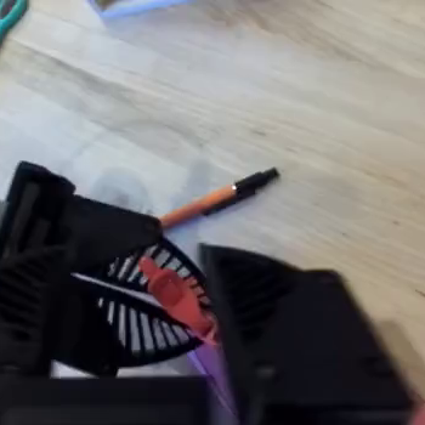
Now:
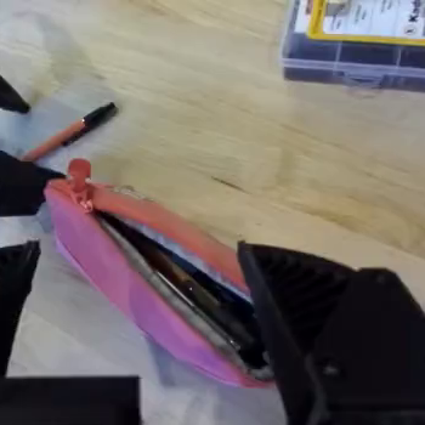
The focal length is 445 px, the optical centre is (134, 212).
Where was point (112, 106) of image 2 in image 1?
[274, 172]
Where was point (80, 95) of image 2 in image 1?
[232, 153]
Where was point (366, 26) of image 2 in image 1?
out of view
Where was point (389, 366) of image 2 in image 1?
on the gripper
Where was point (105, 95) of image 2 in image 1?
[265, 157]
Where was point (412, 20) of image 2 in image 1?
out of view
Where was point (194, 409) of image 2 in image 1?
out of view
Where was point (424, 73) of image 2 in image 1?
out of view
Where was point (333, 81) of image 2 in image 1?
out of view
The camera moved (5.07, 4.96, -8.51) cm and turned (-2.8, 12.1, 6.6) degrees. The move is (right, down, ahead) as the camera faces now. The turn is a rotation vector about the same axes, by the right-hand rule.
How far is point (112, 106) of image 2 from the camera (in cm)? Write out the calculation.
Same point in image 1: (274, 172)
Lens distortion: small
Corrected for the turn = (274, 172) rotated by (2.8, -12.1, -6.6) degrees = (170, 142)
Shift in x = 170 − 112 = 58 px
Pixels from centre = 170 − 134 = 36 px
Depth = (focal length × move right − pixels from centre × move ahead) / shift = (445 × 5.07 − 36 × (-8.51)) / 58 = (2256.15 − (-306.36)) / 58 = 2562.51 / 58 = 44.2 cm
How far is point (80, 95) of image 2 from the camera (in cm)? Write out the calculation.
Same point in image 1: (232, 153)
Lens distortion: small
Corrected for the turn = (232, 153) rotated by (2.8, -12.1, -6.6) degrees = (129, 127)
Shift in x = 129 − 80 = 49 px
Pixels from centre = 129 − 134 = -5 px
Depth = (focal length × move right − pixels from centre × move ahead) / shift = (445 × 5.07 − (-5) × (-8.51)) / 49 = (2256.15 − 42.55) / 49 = 2213.6 / 49 = 45.2 cm
